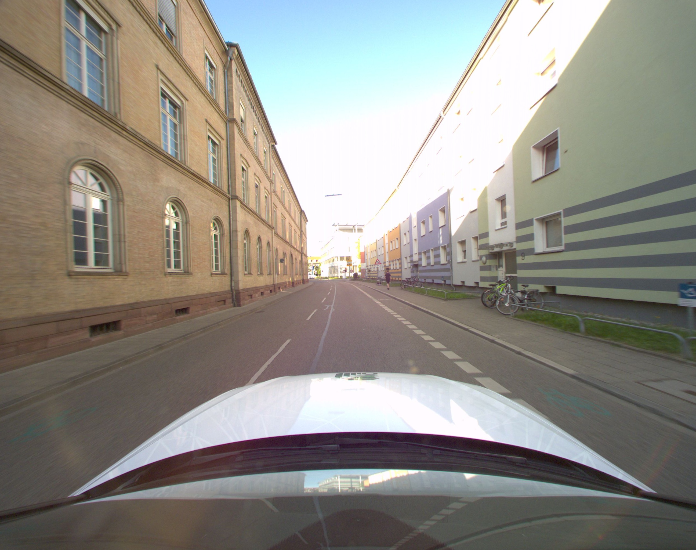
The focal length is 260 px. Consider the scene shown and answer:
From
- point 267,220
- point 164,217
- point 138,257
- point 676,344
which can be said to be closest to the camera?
point 676,344

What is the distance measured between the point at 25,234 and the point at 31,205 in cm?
59

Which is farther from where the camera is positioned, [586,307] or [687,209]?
[586,307]

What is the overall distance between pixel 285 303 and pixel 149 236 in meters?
8.64

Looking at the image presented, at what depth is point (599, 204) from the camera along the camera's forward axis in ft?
24.3

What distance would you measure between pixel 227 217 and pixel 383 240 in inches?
1257

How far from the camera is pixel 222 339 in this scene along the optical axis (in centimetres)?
711

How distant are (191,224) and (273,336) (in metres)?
6.75

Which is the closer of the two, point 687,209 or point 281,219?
point 687,209

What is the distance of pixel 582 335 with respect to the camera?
572cm

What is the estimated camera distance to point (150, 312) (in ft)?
26.9

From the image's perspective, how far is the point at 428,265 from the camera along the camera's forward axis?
2266 centimetres

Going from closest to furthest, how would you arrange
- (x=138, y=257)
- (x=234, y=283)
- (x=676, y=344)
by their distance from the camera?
1. (x=676, y=344)
2. (x=138, y=257)
3. (x=234, y=283)

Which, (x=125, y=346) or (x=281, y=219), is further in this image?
(x=281, y=219)

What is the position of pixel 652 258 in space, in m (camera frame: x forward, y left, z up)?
(6.20, -7.14, 0.35)

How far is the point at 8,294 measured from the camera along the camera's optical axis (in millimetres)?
4808

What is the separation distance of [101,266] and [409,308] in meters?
10.9

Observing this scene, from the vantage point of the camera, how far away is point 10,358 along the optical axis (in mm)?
4704

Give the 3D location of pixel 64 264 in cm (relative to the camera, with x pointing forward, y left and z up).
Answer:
(576, 638, 19)

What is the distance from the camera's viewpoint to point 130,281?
7.54 meters

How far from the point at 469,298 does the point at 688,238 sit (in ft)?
26.4

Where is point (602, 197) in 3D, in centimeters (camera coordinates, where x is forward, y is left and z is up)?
(730, -702, 210)

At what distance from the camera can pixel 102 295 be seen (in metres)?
6.65
